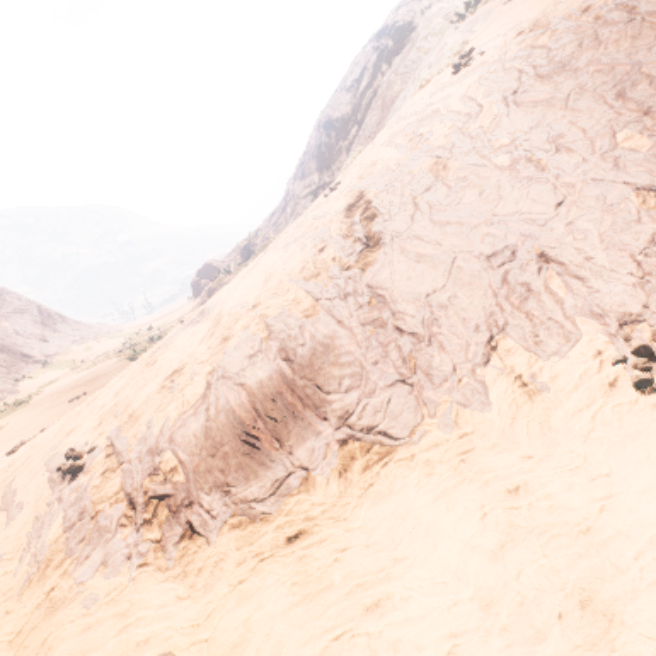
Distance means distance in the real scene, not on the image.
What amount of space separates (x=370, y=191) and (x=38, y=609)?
275 inches

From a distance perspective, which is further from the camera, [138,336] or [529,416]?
[138,336]

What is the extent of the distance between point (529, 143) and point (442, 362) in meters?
3.70

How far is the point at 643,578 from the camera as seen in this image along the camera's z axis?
304cm

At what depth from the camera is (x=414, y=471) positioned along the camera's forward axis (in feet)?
16.8

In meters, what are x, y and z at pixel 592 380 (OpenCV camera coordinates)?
(2.39, 0.46, 4.95)

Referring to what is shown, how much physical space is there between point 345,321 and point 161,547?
321cm

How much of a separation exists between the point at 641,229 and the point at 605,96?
2.67m

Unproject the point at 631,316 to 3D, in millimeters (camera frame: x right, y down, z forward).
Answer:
(2878, -127, 5154)

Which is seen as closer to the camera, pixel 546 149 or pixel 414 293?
pixel 414 293

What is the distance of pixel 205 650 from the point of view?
4017 millimetres

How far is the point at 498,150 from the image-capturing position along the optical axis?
25.5 feet

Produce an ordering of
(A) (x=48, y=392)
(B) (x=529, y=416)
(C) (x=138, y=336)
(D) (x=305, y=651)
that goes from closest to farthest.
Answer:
(D) (x=305, y=651) < (B) (x=529, y=416) < (A) (x=48, y=392) < (C) (x=138, y=336)

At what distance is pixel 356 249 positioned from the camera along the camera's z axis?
7.78 meters

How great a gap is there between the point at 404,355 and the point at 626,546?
10.5 feet

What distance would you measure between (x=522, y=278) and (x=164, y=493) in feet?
14.6

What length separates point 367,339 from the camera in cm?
656

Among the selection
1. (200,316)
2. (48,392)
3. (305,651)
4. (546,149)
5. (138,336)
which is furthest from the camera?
(138,336)

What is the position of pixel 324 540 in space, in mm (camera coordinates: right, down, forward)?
(-25, 1780, 4708)

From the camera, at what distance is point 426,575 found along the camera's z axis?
3.77 metres

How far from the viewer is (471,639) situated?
314 cm

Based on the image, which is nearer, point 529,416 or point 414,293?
point 529,416

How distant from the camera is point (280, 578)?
445 centimetres
